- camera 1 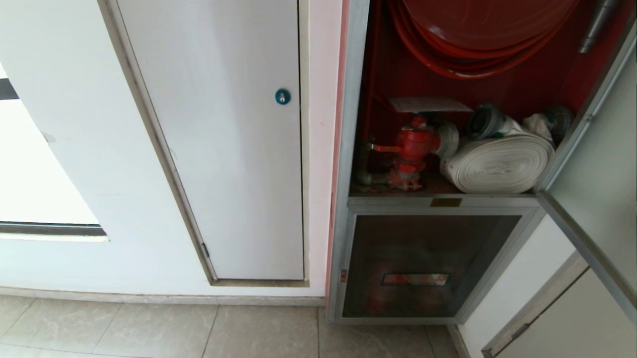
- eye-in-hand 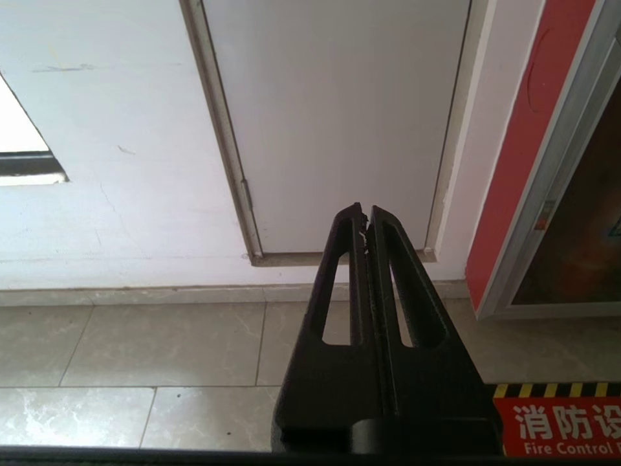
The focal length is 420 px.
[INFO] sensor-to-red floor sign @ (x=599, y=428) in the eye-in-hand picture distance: 103.9 cm
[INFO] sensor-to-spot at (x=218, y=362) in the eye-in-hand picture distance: 128.1 cm
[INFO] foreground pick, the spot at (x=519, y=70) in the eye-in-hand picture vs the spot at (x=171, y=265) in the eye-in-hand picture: the spot at (x=519, y=70) in the eye-in-hand picture
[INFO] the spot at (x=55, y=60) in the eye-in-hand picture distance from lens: 84.5 cm
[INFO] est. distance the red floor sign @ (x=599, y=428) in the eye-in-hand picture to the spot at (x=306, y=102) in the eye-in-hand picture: 110.0 cm
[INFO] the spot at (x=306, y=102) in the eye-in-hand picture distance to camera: 91.7 cm
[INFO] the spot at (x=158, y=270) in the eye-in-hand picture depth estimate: 133.4 cm
